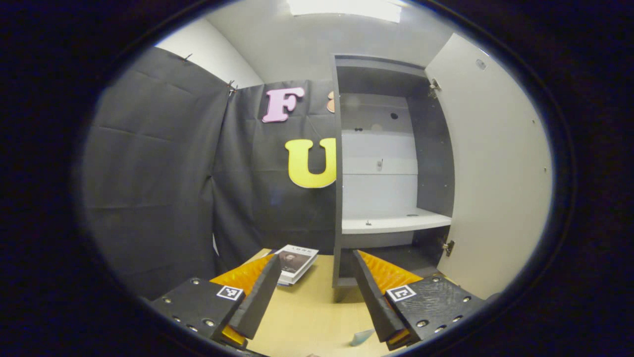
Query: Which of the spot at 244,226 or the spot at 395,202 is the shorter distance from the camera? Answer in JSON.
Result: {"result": "spot at 395,202"}
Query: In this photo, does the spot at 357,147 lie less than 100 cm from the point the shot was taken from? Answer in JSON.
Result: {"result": true}
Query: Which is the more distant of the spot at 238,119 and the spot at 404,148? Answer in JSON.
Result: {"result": "spot at 238,119"}
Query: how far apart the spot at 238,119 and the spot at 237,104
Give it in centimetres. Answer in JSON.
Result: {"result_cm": 17.5}
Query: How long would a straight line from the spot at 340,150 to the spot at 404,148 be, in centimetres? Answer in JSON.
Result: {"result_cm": 45.1}
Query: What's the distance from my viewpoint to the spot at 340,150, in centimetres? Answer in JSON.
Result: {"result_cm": 37.8}
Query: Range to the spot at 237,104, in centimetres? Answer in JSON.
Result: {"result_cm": 99.2}
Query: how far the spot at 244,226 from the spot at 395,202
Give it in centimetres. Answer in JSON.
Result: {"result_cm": 90.5}
